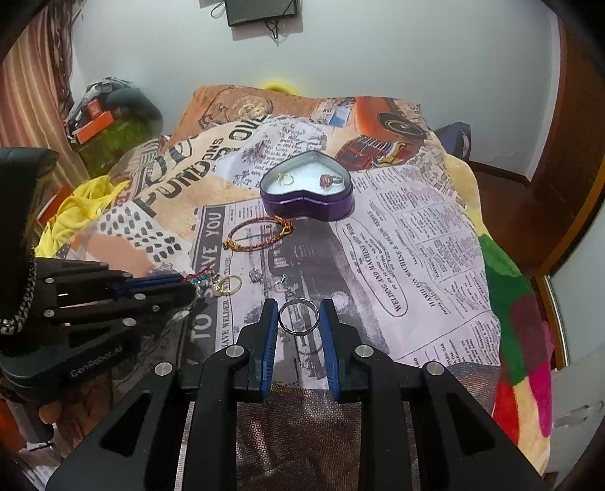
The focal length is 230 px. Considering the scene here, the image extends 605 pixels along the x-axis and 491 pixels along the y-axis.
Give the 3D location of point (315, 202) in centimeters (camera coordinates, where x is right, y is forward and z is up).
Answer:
(2.1, 23.2, 4.8)

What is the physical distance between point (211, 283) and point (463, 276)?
226mm

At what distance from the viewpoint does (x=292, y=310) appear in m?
0.161

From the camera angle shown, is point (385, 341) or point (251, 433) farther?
point (385, 341)

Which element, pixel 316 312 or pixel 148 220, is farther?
pixel 148 220

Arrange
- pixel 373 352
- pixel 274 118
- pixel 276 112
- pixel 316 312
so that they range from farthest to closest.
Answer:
pixel 276 112, pixel 274 118, pixel 316 312, pixel 373 352

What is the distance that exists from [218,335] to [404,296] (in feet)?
0.453

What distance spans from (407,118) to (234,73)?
44.87 inches

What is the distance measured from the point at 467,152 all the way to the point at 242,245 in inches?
55.86

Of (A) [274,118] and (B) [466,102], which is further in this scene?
(B) [466,102]

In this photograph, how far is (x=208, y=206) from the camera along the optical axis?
10.76 inches

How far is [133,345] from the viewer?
91 millimetres

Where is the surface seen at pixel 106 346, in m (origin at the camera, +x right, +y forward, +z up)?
(-0.082, 0.071, -0.042)

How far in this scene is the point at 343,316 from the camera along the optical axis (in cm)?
15.2

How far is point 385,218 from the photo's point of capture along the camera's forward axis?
0.755 feet

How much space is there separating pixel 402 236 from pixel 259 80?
141.4 centimetres

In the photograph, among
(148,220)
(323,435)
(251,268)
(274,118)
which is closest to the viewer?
(323,435)

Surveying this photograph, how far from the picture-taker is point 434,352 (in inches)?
4.81

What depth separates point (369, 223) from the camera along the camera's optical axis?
23.0 centimetres

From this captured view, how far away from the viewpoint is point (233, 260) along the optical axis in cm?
21.0

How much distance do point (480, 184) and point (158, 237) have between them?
1833 millimetres

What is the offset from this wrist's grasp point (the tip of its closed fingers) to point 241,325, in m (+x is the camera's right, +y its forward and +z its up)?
(-0.039, 0.028, -0.016)

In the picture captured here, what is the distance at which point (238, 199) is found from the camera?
0.284 metres

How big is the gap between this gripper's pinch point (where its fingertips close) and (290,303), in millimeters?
37

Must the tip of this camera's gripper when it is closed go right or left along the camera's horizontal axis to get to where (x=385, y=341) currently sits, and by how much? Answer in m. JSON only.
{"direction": "right", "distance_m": 0.057}

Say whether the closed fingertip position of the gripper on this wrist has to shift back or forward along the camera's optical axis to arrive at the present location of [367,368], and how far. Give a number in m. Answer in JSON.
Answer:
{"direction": "back", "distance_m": 0.060}

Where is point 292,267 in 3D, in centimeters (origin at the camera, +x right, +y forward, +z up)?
(-0.2, 19.1, -1.4)
